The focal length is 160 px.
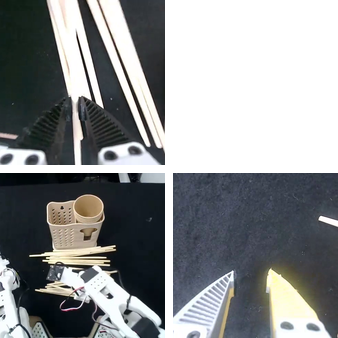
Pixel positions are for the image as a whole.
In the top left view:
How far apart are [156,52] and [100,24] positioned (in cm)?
4.9

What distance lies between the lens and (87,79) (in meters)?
0.13

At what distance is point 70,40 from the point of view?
116 mm

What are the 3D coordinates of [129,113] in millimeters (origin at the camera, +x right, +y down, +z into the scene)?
(45, 29, 148)

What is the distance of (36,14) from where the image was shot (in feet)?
0.36

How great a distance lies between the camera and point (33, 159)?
0.07m

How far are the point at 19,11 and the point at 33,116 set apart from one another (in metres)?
0.09

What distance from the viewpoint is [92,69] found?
0.13 m

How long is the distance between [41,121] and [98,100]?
5.8 centimetres

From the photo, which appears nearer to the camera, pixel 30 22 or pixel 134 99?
pixel 30 22

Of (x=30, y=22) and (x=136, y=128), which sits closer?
(x=30, y=22)

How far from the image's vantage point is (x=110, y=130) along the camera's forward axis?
0.302 ft

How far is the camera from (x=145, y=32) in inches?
4.44

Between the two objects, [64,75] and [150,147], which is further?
[150,147]

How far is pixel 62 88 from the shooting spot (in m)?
0.14

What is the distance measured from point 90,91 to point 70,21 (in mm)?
60

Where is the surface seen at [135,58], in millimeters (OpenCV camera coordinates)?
(41, -19, 121)
